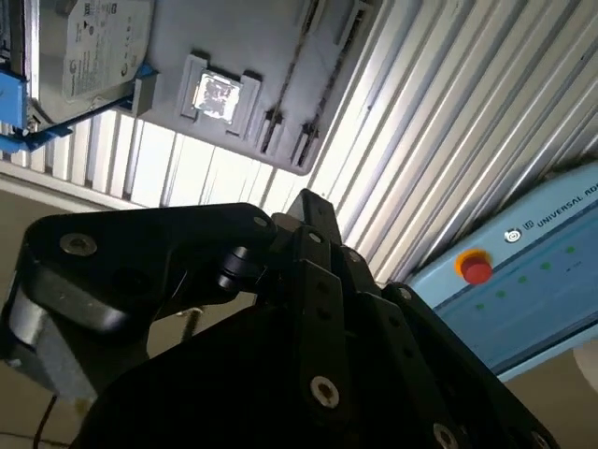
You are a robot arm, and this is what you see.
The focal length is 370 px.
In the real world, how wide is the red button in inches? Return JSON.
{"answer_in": 1.2}
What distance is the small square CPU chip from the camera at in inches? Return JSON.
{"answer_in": 12.7}
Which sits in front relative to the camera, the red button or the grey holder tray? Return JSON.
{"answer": "grey holder tray"}
